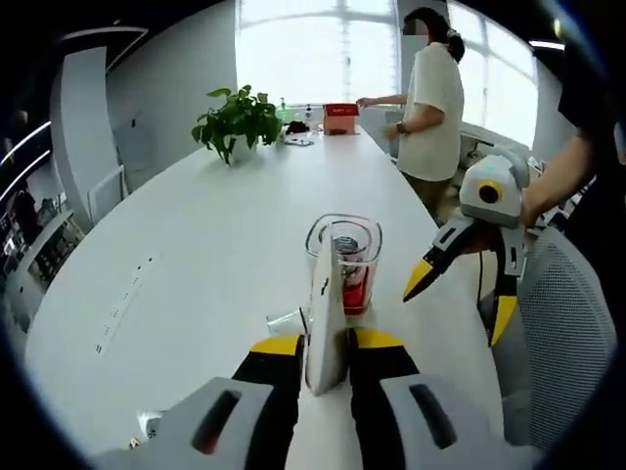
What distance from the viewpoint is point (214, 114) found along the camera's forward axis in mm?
634

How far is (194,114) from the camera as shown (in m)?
1.861

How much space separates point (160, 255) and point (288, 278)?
291 mm

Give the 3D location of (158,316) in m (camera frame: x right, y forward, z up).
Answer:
(-0.246, 0.231, -0.127)

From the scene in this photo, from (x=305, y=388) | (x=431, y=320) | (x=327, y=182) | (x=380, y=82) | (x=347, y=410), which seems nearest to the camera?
(x=347, y=410)

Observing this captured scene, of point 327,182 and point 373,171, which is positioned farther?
point 373,171

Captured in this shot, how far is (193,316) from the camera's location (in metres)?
0.241

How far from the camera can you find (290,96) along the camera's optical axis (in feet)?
6.212

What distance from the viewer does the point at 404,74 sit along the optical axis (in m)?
1.590

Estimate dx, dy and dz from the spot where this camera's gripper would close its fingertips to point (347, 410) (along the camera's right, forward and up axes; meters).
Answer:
(0.033, 0.027, -0.128)

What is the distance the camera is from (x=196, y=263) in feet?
1.066

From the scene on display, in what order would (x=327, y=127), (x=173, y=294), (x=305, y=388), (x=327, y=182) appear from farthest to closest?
(x=327, y=127) → (x=327, y=182) → (x=173, y=294) → (x=305, y=388)

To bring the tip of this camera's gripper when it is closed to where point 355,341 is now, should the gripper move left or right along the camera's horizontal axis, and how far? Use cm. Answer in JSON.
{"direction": "right", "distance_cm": 2.1}

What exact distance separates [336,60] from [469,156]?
5.994ft

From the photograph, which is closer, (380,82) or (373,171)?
(373,171)

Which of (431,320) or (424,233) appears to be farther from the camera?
(424,233)

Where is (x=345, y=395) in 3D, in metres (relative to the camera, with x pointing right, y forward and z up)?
(0.029, 0.166, -0.167)

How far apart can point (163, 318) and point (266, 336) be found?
171 millimetres

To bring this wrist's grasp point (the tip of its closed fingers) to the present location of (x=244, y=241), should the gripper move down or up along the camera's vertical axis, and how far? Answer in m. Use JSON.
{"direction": "up", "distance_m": 0.038}

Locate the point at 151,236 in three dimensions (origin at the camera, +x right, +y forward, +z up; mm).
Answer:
(-422, 398, -5)

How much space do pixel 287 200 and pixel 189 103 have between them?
2464mm

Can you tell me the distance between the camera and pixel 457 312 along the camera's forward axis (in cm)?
22.9

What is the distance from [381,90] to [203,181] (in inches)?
83.65

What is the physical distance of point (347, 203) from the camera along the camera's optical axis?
1.562ft

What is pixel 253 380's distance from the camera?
62 mm

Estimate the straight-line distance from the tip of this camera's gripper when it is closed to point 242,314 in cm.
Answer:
17.0

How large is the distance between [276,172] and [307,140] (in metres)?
0.475
